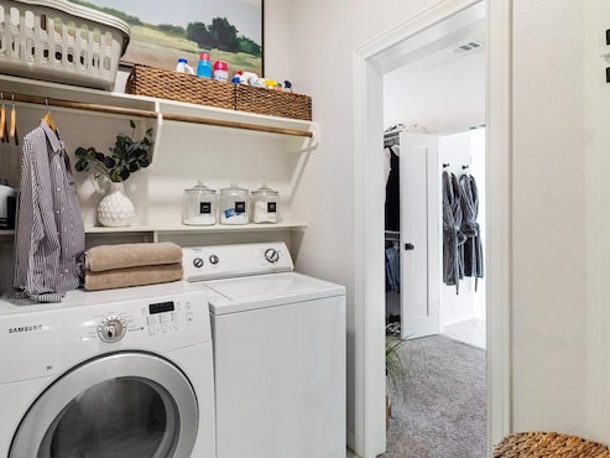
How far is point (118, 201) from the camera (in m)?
1.757
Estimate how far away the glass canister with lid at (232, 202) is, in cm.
213.3
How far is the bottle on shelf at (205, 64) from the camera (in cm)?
197.1
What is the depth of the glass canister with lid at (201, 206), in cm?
204.1
